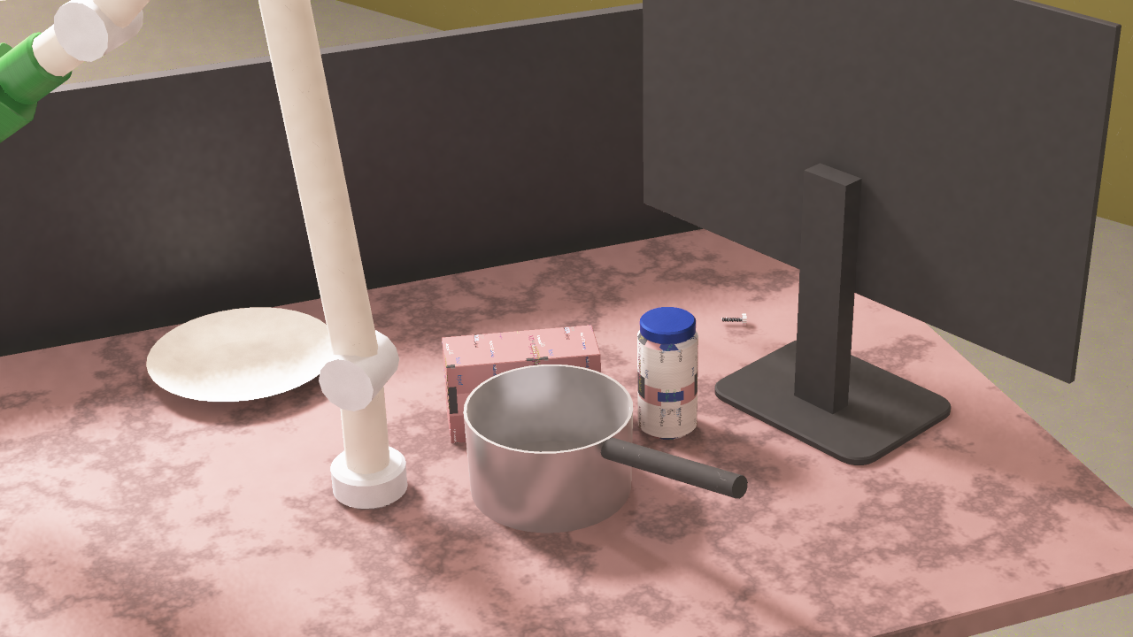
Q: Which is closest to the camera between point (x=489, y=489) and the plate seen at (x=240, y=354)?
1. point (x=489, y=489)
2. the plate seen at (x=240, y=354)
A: 1
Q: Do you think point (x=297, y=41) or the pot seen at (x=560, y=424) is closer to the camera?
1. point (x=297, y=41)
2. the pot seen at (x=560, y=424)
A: 1
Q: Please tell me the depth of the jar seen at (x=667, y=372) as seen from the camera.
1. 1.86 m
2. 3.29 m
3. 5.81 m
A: 1
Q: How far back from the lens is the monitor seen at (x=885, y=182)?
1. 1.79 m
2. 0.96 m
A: 1
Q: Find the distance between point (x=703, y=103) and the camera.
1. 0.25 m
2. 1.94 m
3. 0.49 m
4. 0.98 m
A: 2
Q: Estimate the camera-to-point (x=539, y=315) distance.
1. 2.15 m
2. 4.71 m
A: 1
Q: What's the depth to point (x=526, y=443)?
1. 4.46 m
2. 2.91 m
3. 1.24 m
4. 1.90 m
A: 4
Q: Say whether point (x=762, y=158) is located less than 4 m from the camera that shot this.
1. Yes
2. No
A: 1
